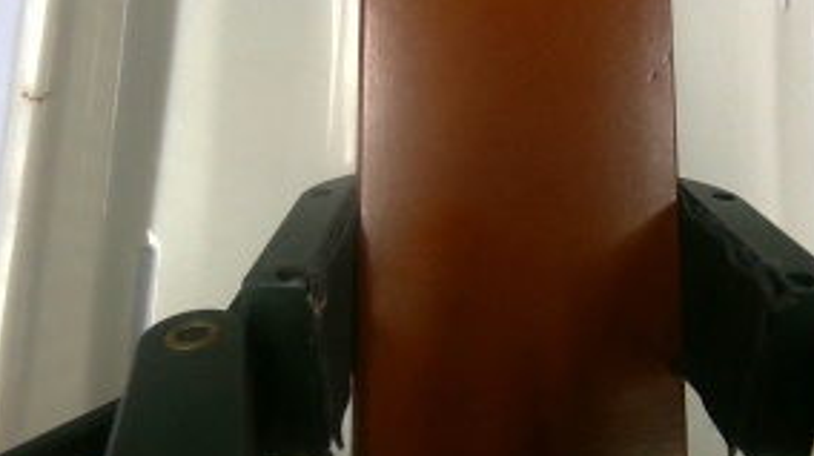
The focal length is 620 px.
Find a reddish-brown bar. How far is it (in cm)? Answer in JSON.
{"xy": [523, 411], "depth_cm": 7.8}
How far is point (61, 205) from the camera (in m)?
0.122
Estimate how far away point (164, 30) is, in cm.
15.1
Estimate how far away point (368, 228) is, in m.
0.082
